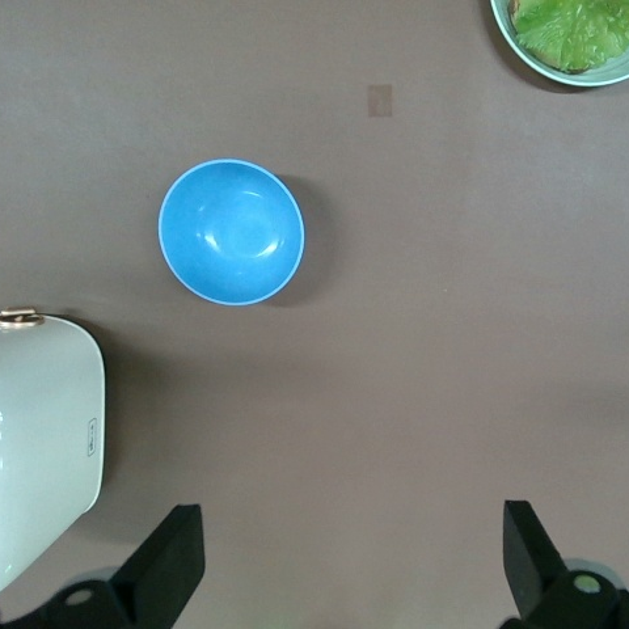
The approach depth from the fingertips to the sky-blue bowl at (231, 219) is about 0.36 m.
In the photo, the sky-blue bowl at (231, 219) is found to the left of the gripper.
In gripper coordinates, the vertical delta from the gripper's pointing axis to the sky-blue bowl at (231, 219) is 0.13 m up.
